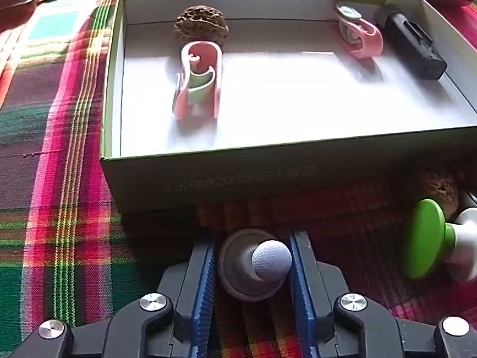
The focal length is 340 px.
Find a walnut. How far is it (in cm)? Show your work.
Pixel: (202, 26)
Opposite edges: (174, 23), (227, 26)
Size in the image = √((227 - 174)² + (26 - 23)²) = 53 px
Real size ≈ 3.1 cm
Distance = focal length · real size / size in the image = 340 · 3.1 / 53 = 19.9 cm
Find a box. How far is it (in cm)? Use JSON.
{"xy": [306, 174], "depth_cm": 13.8}
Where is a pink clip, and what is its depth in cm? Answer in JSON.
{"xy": [358, 33], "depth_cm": 21.1}
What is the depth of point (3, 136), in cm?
14.5
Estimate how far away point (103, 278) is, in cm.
11.4
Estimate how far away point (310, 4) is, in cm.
23.5
